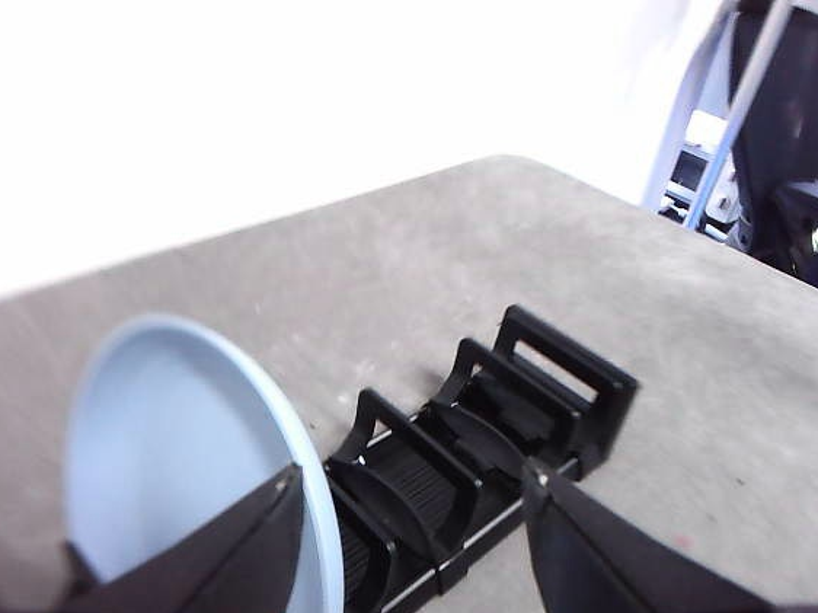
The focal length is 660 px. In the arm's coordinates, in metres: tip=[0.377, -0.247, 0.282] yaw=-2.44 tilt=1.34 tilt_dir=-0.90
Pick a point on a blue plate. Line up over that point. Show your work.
Blue plate: at (171, 437)
Going straight down, the gripper lands: below the image
Error right in the image ~ -0.105 m
Error up in the image ~ 0.147 m
Image right, in the arm's axes = (cos(yaw), sin(yaw)) = (cos(-2.44), sin(-2.44)) = (-0.764, -0.645)
Image up, in the arm's axes = (-sin(yaw), cos(yaw)) = (0.645, -0.764)
Move = error right * image right + error up * image up = -0.105 * (-0.764, -0.645) + 0.147 * (0.645, -0.764) = (0.175, -0.045) m
Goal = tip + move = (0.377, -0.247) + (0.175, -0.045) = (0.552, -0.292) m
Length of the move = sqrt(0.175**2 + (-0.045)**2) = 0.181 m
Already lined up (within 0.02 m)? 0.181 >= 0.02, so no
